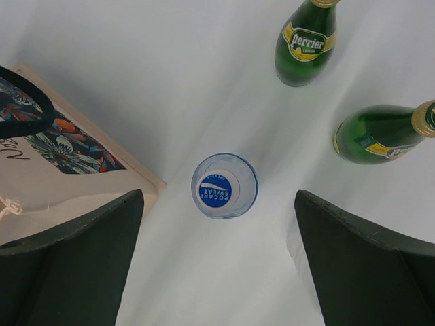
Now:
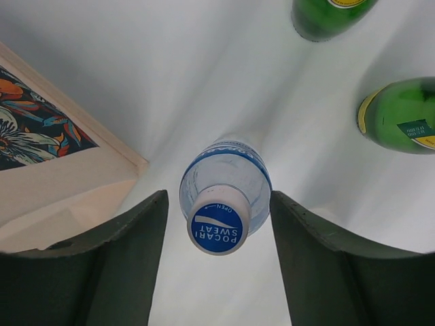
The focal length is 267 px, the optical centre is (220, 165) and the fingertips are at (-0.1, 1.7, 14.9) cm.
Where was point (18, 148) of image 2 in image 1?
[74, 163]
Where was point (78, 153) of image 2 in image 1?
[113, 172]
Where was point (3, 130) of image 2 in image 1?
[64, 150]
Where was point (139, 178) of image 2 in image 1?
[158, 196]
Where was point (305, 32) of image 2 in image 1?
[286, 80]
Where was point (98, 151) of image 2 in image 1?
[126, 172]
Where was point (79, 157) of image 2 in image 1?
[113, 174]
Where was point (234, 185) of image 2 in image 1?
[229, 170]
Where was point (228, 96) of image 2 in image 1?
[230, 129]
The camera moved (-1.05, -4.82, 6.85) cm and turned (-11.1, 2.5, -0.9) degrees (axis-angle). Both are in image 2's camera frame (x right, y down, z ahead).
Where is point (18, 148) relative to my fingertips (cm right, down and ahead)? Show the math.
Same point in image 1: (74, 163)
Lens distortion: small
Corrected for the turn = (74, 163) rotated by (11.1, -2.5, 0.9) degrees = (56, 107)
Shift in y = 107 − 148 = -41 px
Pixels from centre = 107 − 165 = -58 px
Depth = (focal length × move down − pixels from centre × move ahead) ÷ shift = (267 × (-4.82) − (-58) × 6.85) ÷ (-41) = (-1286.94 − (-397.3)) ÷ (-41) = -889.64 ÷ (-41) = 21.7 cm
Right of the camera ≈ -16.7 cm
Down from the camera ≈ -1.4 cm
From the fingertips = (right, down, depth) − fingertips = (-16.7, -1.4, 21.7) − (-0.1, 1.7, 14.9) = (-16.6, -3.1, 6.8) cm
If I closed now, would that point be between the fingertips? no
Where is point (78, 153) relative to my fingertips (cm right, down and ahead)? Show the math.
Same point in image 1: (113, 172)
Lens distortion: small
Corrected for the turn = (113, 172) rotated by (11.1, -2.5, 0.9) degrees = (98, 118)
Shift in y = 118 − 153 = -35 px
Pixels from centre = 118 − 165 = -47 px
Depth = (focal length × move down − pixels from centre × move ahead) ÷ shift = (267 × (-4.82) − (-47) × 6.85) ÷ (-35) = (-1286.94 − (-321.95)) ÷ (-35) = -964.99 ÷ (-35) = 27.6 cm
Right of the camera ≈ -14.8 cm
Down from the camera ≈ -1.2 cm
From the fingertips = (right, down, depth) − fingertips = (-14.8, -1.2, 27.6) − (-0.1, 1.7, 14.9) = (-14.7, -2.9, 12.7) cm
If I closed now, would that point be between the fingertips? no
